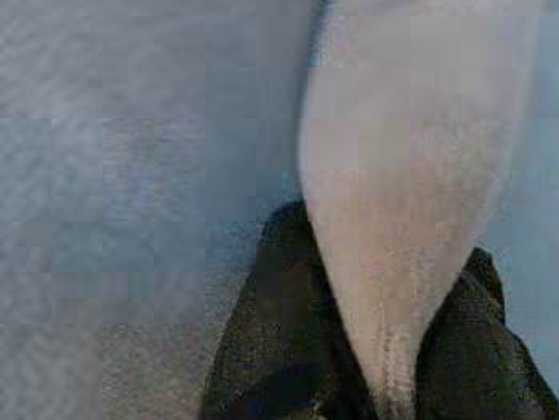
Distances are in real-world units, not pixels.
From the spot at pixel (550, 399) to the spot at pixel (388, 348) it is 0.6 inches.
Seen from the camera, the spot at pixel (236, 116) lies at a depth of 3.2 inches.
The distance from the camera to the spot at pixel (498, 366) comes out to 2.5 inches.
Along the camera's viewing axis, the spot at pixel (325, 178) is 2.9 inches out.
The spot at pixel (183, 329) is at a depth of 3.2 inches.
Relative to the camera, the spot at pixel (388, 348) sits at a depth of 2.6 inches.
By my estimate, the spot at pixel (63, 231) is 3.0 inches from the camera.
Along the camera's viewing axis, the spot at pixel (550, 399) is 2.5 inches out.
